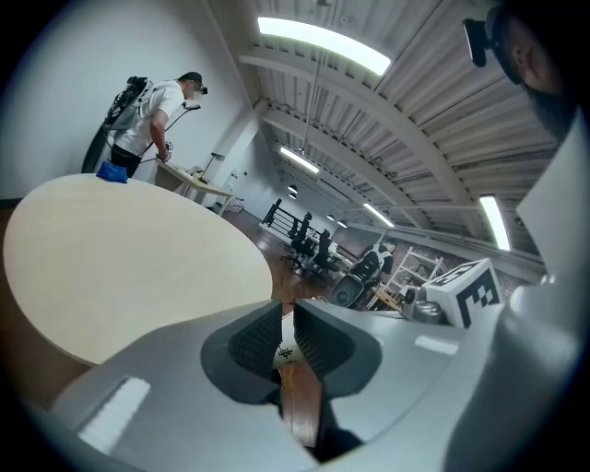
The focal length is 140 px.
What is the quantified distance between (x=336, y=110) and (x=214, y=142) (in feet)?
7.196

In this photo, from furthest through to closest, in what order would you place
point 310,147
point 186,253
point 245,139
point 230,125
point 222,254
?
point 310,147
point 245,139
point 230,125
point 222,254
point 186,253

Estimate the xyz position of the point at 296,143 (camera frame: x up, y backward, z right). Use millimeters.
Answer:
(2706, -3650, 138)

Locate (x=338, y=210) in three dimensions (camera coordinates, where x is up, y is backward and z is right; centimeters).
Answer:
(84.4, -458.3, 161.4)

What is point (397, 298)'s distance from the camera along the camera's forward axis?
2.798 metres

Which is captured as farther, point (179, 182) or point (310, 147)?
point (310, 147)

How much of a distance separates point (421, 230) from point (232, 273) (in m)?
4.255

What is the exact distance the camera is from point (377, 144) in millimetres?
1948

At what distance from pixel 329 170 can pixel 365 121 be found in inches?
99.39

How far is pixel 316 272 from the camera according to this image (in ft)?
10.884

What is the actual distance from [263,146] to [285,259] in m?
3.608

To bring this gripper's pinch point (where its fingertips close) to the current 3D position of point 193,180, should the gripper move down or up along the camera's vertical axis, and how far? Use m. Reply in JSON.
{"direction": "up", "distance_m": 0.699}

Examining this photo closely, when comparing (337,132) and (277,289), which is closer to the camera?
(277,289)

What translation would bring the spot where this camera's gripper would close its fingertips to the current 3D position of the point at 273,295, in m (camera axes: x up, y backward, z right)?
(-0.704, -1.543, -0.238)

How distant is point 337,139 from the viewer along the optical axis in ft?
8.222

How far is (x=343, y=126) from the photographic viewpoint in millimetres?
2054

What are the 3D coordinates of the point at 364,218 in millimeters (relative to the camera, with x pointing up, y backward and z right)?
(603, -4518, 2551)

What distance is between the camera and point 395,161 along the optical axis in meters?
2.029

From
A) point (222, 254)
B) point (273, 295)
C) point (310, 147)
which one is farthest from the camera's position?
point (310, 147)

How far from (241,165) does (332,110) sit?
9.069 ft

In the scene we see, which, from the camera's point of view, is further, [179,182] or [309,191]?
[309,191]

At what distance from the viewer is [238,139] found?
7.739 feet

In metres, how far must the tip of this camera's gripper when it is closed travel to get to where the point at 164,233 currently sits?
0.494

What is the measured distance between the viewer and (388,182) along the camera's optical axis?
103.58 inches

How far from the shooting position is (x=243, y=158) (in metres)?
3.461

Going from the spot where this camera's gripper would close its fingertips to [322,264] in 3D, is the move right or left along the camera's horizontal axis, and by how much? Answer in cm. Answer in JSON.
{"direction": "right", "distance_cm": 67.2}

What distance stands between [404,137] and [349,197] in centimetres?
321.2
